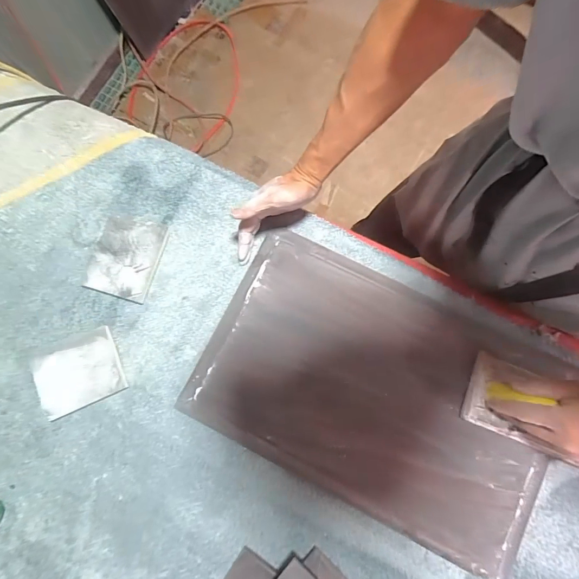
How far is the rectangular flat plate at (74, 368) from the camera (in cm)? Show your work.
Edges: (36, 390), (118, 354)
True size ≈ 13.3 cm
Size in the image = √((118 - 36)² + (390 - 354)²) = 90 px
Focal length ≈ 350 px
Depth = focal length · true size / size in the image = 350 · 13.3 / 90 = 51.7 cm
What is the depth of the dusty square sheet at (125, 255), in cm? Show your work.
Edges: (139, 217), (113, 296)
True size ≈ 12.9 cm
Size in the image = √((139 - 113)² + (296 - 217)²) = 83 px
Depth = focal length · true size / size in the image = 350 · 12.9 / 83 = 54.4 cm
